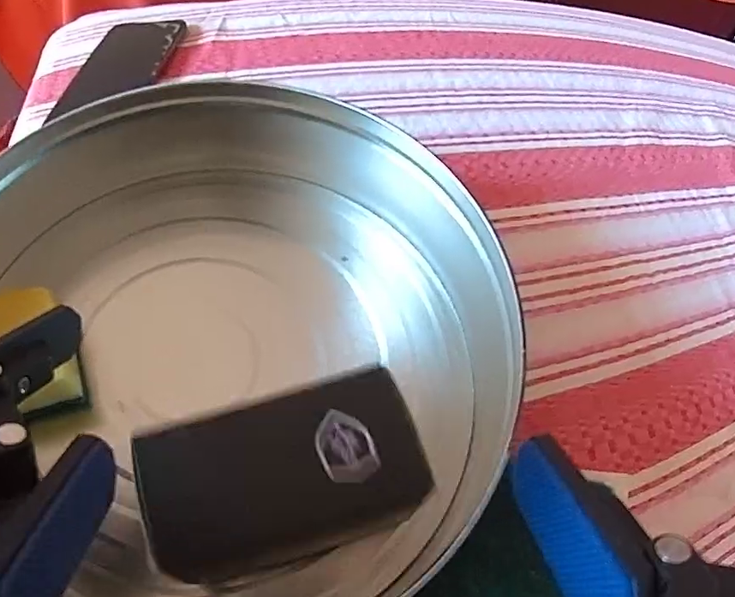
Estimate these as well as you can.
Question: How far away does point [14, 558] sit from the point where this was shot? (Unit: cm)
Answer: 6.1 cm

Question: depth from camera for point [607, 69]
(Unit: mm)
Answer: 442 mm

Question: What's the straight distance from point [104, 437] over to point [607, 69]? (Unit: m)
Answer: 0.512 m

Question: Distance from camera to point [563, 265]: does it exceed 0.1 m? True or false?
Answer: true

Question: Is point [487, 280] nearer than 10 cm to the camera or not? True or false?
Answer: false

